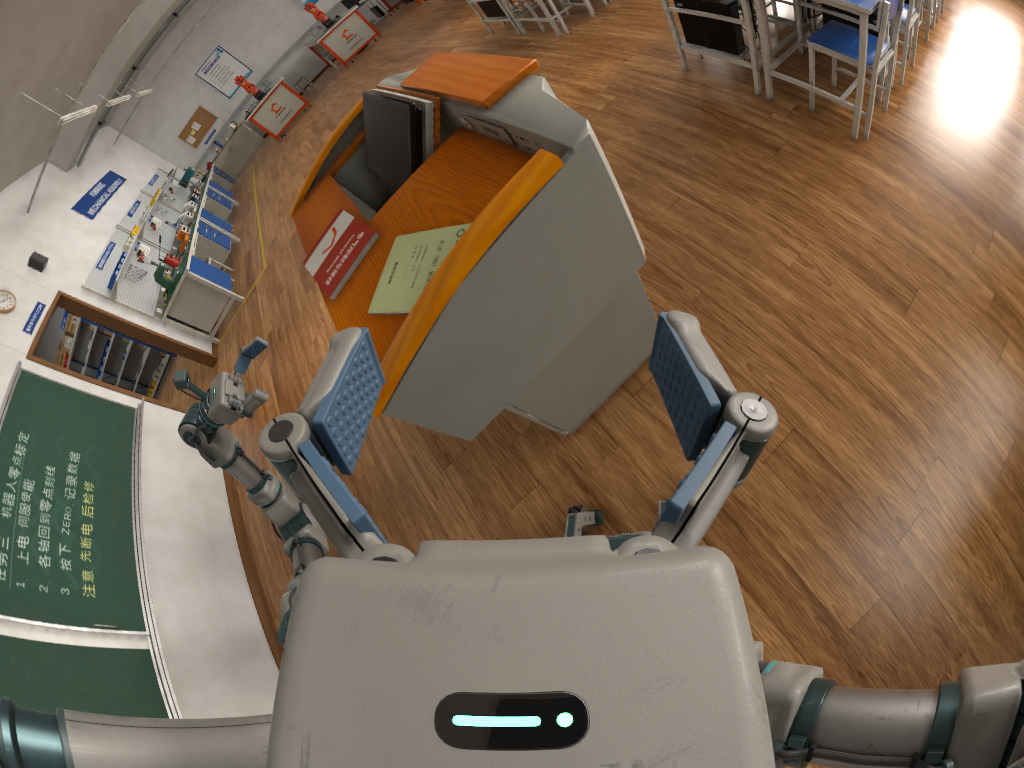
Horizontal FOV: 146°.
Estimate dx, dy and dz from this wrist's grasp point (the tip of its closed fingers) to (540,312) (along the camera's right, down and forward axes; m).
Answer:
(0.053, -0.121, 0.609)

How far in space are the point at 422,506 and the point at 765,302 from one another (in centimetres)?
171.7

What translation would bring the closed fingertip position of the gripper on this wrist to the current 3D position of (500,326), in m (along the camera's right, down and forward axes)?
(-0.021, -0.089, 0.573)

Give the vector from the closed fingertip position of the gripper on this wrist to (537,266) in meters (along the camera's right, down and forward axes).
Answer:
(0.042, -0.184, 0.521)

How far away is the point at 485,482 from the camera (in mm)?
1678

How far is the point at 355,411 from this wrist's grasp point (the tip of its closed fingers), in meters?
0.06

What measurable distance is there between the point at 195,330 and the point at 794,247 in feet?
17.69

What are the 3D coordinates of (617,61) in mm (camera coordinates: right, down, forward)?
(723, -2209, 2077)

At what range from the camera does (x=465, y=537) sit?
1647 millimetres

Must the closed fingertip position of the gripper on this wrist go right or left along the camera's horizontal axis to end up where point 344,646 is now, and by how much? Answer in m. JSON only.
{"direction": "left", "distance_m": 0.024}

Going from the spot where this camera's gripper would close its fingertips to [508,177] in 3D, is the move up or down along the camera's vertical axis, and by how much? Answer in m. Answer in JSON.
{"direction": "up", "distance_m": 0.371}

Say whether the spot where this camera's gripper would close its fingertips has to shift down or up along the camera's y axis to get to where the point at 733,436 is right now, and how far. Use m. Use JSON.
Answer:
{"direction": "down", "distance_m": 0.026}

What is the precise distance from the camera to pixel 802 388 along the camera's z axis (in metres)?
1.16

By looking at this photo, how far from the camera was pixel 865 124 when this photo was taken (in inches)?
42.94

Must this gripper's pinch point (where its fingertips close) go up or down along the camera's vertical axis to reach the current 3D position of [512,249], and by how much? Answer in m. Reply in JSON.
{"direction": "up", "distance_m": 0.195}

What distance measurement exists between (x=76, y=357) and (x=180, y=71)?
6351 millimetres

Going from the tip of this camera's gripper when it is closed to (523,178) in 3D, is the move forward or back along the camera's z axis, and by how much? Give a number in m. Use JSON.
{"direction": "forward", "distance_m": 0.405}

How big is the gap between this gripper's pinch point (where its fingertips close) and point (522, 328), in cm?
61.9

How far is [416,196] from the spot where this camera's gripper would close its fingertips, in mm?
817

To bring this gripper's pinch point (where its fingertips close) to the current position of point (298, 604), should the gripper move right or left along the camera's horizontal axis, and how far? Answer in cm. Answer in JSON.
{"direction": "left", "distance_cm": 3.3}
